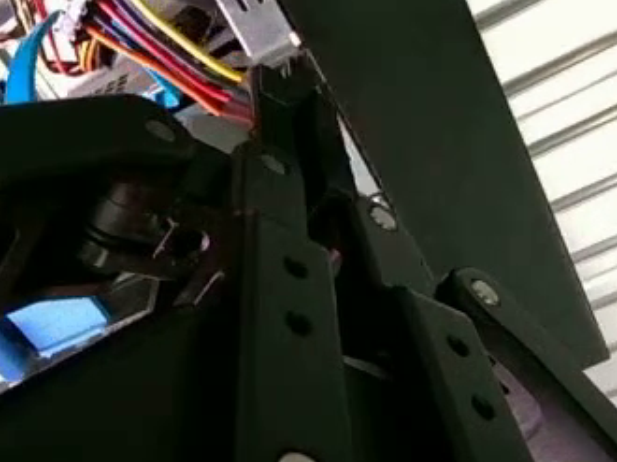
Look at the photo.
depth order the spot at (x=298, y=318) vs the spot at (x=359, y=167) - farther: The spot at (x=359, y=167)
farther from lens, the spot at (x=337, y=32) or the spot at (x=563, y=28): The spot at (x=563, y=28)
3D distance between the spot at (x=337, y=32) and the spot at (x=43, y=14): 13.1 cm
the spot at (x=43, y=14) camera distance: 24.5 cm
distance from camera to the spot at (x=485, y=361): 9.8 cm
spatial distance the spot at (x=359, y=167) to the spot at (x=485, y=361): 9.8 cm
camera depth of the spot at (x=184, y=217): 11.2 cm
